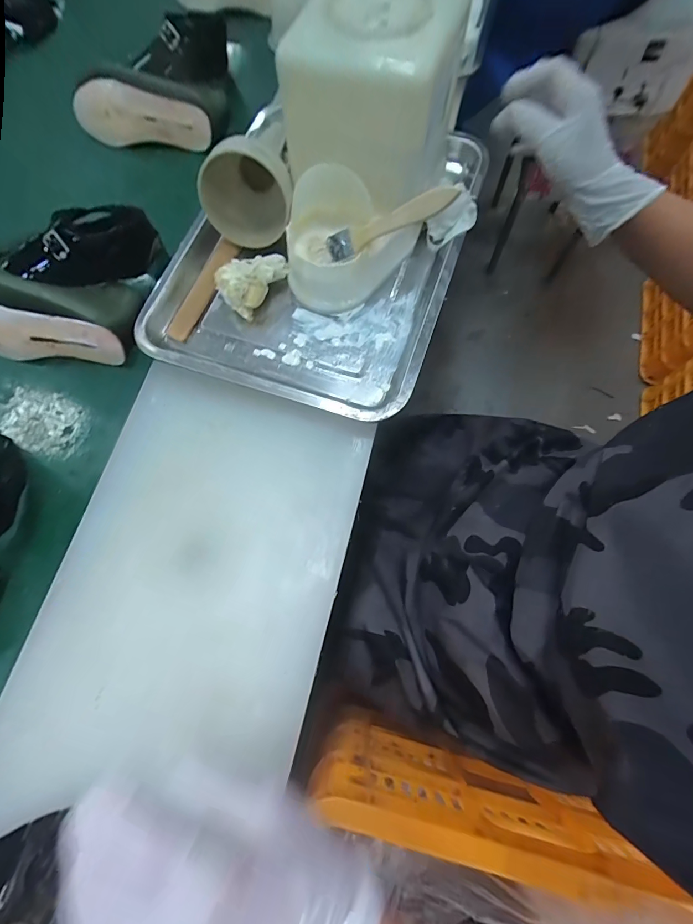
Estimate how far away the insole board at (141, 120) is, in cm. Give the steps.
Opposite edges: (73, 99), (211, 143)
True size ≈ 20.9 cm
Size in pixels = √((211 − 73)² + (143 − 99)²) = 145 px
Focal length ≈ 390 px
Depth = focal length × true size / size in pixels = 390 × 20.9 / 145 = 56.2 cm
